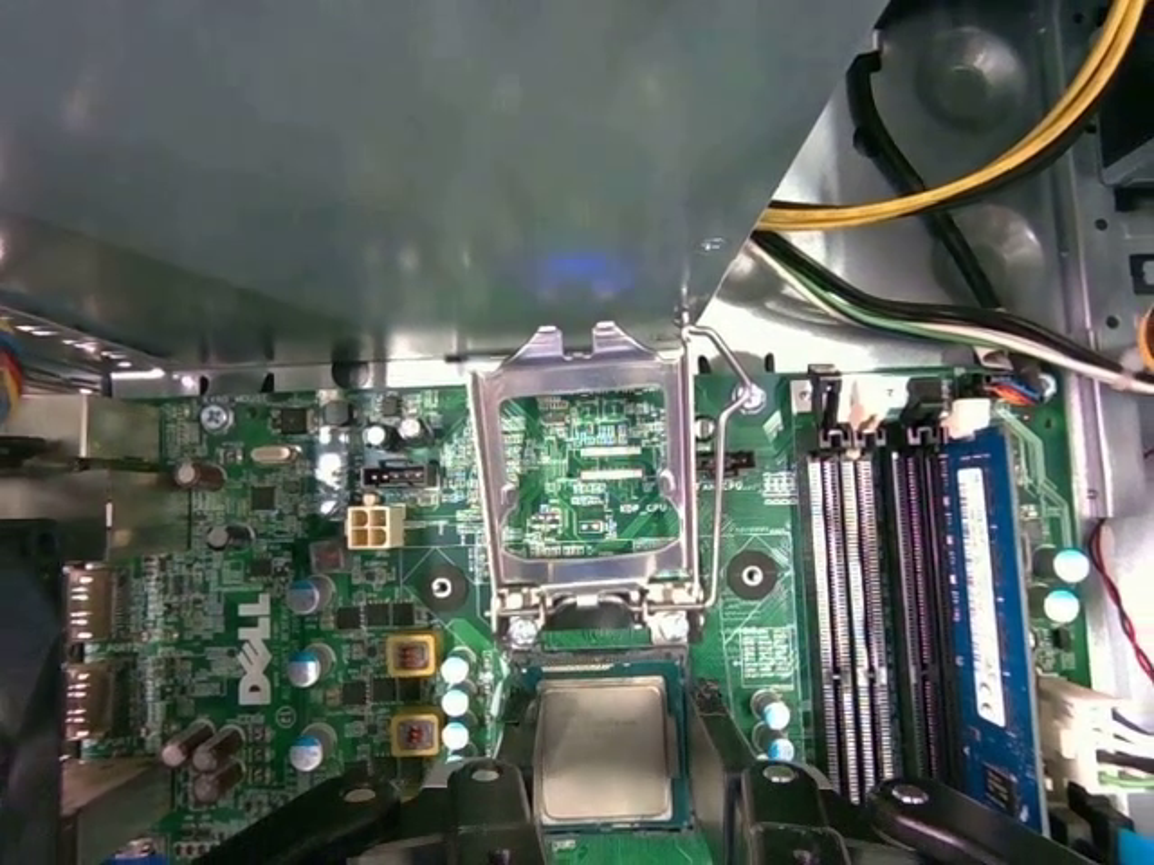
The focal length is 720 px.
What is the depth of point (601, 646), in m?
0.171
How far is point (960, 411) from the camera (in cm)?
15.7
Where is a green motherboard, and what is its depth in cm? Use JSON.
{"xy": [251, 543], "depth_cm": 17.5}
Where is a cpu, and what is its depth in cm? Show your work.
Pixel: (603, 746)
Endpoints: (598, 678), (605, 822)
Span in pixels = sqrt((605 - 598)^2 + (822 - 678)^2) = 144 px
Actual span ≈ 3.3 cm
Depth = focal length * actual span / span in pixels = 720 * 3.3 / 144 = 16.5 cm
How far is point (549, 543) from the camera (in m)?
0.175
